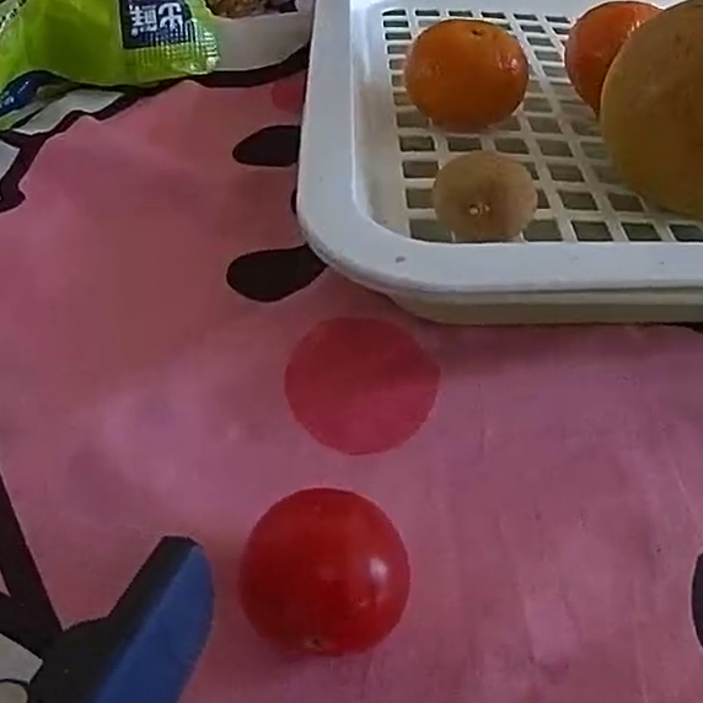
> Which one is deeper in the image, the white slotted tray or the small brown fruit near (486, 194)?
The small brown fruit
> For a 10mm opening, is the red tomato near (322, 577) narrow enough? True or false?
False
